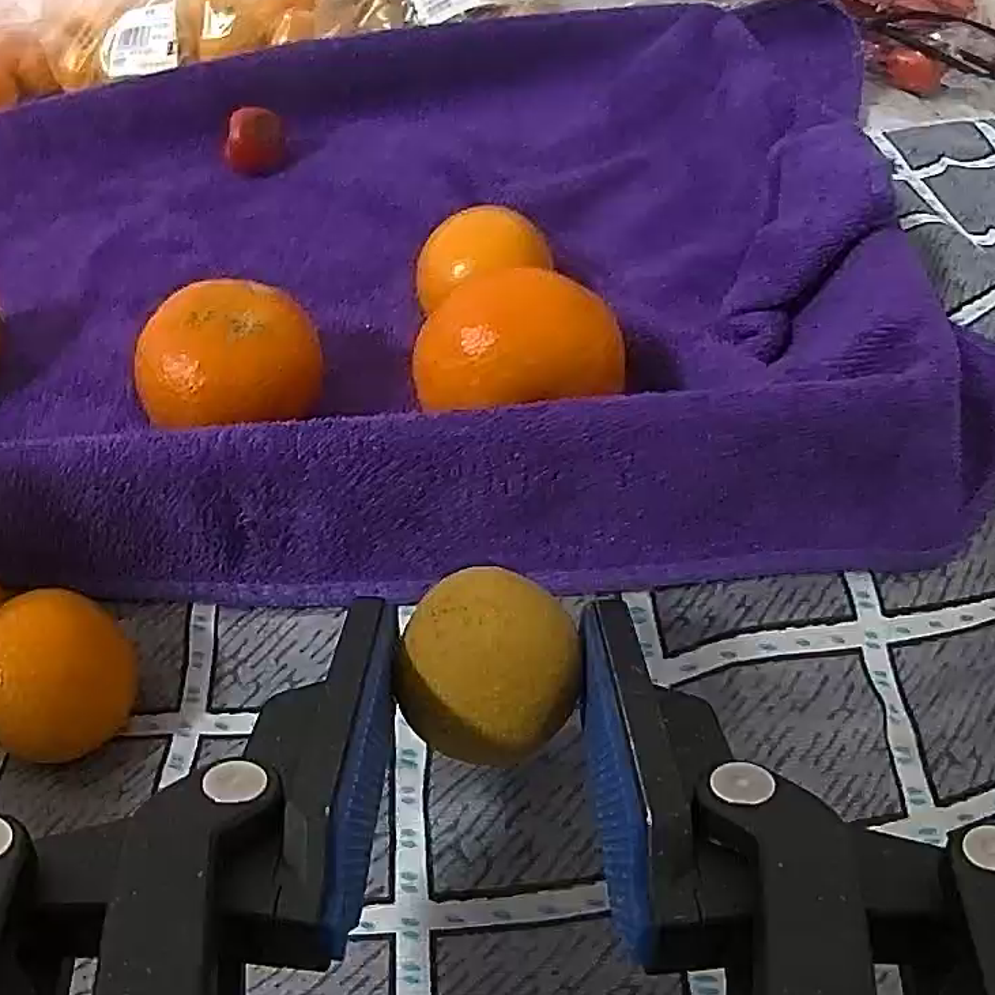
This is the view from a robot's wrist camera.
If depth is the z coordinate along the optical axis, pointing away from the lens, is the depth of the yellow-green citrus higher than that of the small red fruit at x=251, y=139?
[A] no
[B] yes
A

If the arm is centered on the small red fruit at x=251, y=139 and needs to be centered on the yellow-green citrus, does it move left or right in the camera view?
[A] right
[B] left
A

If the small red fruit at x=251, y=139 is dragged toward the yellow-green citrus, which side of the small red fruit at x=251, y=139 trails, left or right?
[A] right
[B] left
B

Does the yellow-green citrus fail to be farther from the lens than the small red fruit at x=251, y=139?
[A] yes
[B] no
A

